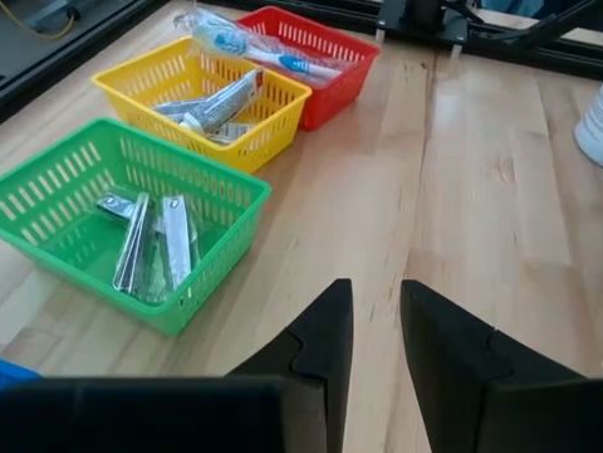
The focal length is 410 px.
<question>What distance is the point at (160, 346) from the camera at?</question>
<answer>Approximately 26.0 centimeters.</answer>
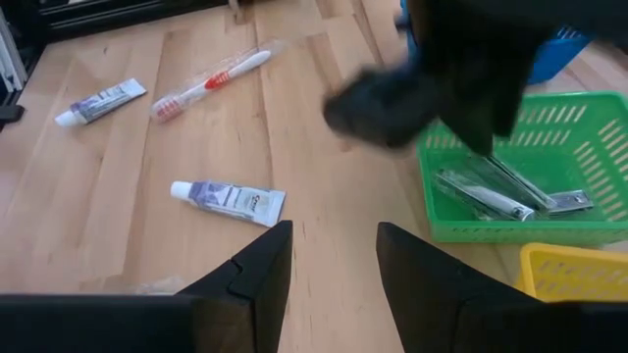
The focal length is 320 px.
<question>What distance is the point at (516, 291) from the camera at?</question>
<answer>Approximately 6.1 centimeters.</answer>
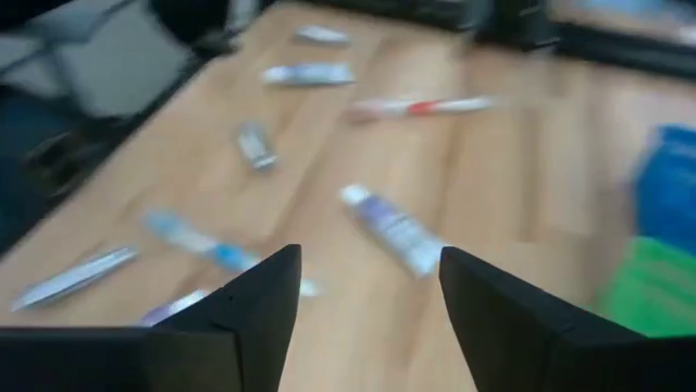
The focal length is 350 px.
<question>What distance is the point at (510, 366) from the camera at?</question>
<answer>Approximately 7.0 centimeters.</answer>
